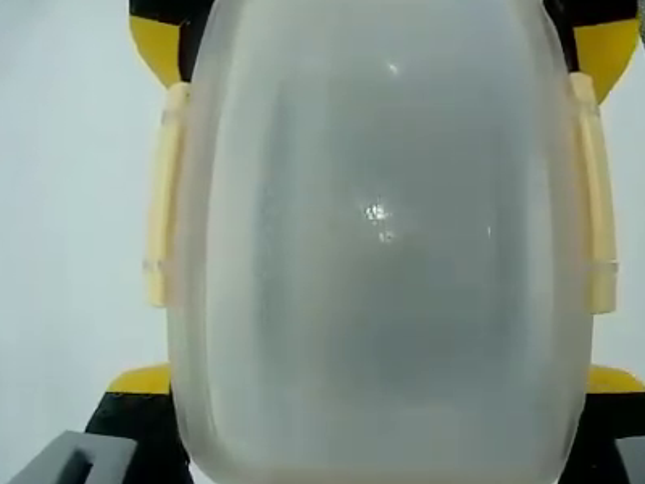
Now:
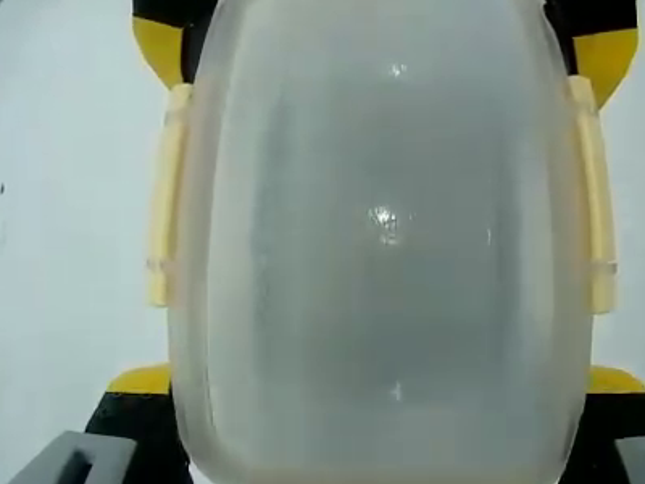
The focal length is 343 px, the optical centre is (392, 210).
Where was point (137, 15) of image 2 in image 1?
on the gripper
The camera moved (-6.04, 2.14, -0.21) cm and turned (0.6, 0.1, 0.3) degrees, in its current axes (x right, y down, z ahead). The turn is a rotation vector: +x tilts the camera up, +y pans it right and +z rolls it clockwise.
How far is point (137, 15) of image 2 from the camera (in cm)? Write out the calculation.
Same point in image 1: it moves with the camera, so can't triangulate
Depth ≈ 7.4 cm
